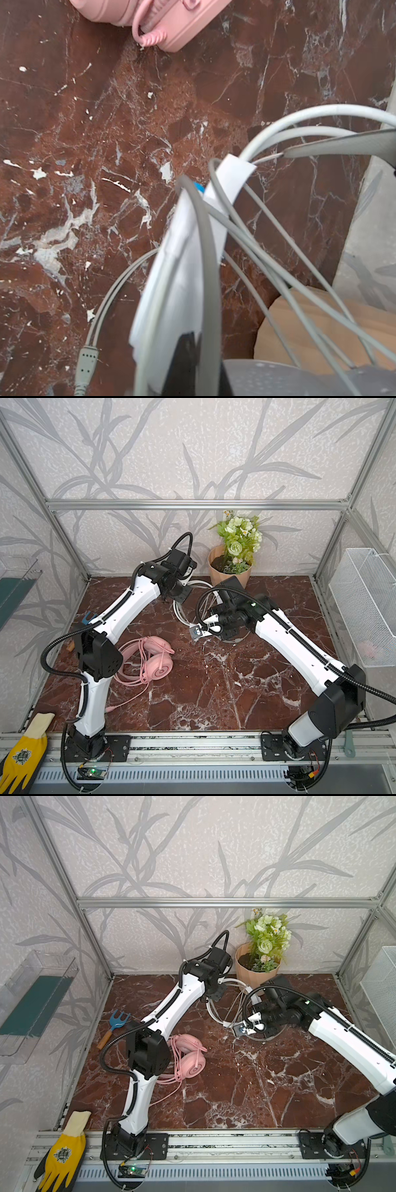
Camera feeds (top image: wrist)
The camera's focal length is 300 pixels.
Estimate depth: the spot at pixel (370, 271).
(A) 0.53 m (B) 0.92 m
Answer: (A) 0.53 m
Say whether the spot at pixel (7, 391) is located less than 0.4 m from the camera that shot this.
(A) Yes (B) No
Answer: (A) Yes
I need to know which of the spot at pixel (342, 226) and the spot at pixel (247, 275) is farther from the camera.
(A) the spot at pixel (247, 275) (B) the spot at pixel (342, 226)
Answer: (B) the spot at pixel (342, 226)
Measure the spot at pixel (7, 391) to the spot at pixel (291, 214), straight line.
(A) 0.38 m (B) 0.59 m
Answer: (A) 0.38 m
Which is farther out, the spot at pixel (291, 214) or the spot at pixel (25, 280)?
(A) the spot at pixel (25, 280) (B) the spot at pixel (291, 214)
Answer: (B) the spot at pixel (291, 214)
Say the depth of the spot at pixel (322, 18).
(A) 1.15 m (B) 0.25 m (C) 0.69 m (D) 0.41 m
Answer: (D) 0.41 m
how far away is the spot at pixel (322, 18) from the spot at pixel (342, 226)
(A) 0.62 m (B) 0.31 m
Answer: (B) 0.31 m
